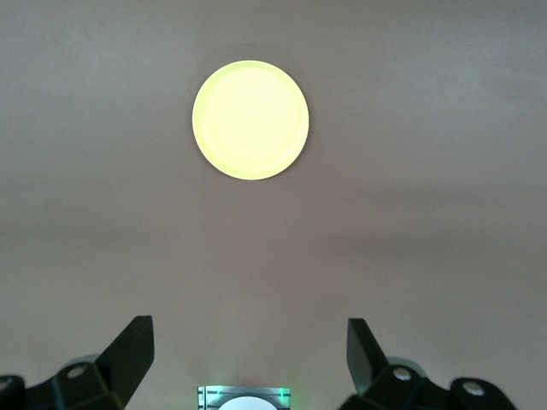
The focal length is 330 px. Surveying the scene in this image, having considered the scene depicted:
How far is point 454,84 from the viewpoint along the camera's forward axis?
0.530 meters

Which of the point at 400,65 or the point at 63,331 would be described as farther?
the point at 63,331

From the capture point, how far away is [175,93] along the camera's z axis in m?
0.533

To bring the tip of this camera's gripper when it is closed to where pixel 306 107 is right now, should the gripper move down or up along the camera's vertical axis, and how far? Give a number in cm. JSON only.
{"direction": "up", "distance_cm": 21.9}

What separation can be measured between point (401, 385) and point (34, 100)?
0.655m

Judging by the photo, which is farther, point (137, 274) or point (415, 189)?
point (137, 274)

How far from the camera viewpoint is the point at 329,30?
50.9cm

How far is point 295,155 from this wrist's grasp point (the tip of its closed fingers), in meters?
0.415

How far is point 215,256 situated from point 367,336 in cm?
50.5

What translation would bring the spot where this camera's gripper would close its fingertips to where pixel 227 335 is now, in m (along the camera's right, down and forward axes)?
(-0.084, 0.196, 0.491)

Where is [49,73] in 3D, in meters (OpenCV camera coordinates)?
(-0.362, -0.212, 0.525)

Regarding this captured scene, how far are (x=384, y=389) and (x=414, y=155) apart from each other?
52.4cm

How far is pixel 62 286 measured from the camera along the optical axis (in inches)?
24.63

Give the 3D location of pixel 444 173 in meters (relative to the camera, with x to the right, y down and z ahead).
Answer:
(0.293, -0.056, 0.569)

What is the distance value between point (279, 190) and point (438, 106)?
0.297 meters

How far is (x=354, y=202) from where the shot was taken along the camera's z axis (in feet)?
1.909

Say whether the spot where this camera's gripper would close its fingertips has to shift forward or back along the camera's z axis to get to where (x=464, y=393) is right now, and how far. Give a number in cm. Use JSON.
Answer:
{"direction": "back", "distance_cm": 7.0}

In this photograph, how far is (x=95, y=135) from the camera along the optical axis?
55.0 centimetres

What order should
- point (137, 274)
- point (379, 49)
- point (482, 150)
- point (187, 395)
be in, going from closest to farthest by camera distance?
point (379, 49)
point (482, 150)
point (137, 274)
point (187, 395)

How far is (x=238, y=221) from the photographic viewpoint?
592 millimetres

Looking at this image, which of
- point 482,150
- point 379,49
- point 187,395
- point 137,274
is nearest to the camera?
point 379,49

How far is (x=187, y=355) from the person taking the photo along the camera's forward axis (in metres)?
0.668

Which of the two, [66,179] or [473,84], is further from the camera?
[66,179]

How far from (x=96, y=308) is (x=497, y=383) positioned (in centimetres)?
83.4

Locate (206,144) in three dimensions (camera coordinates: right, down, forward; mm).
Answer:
(-115, -102, 547)

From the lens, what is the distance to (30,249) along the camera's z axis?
1.986 ft

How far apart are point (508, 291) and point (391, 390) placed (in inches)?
26.88
